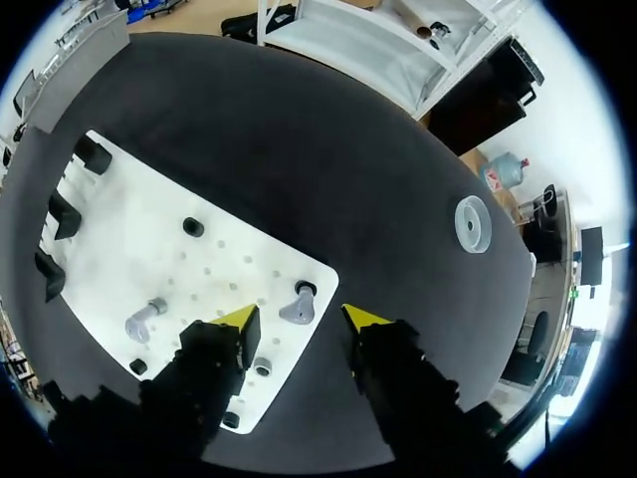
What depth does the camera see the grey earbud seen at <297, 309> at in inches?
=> 3.9 inches
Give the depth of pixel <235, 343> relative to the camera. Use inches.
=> 3.0 inches
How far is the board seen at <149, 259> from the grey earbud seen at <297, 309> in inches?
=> 4.3 inches
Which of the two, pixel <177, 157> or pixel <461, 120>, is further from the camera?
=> Pixel <461, 120>
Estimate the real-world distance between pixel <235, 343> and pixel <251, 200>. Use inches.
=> 3.7 inches
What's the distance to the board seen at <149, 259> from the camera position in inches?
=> 4.6 inches
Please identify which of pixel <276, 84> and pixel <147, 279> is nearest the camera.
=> Pixel <147, 279>
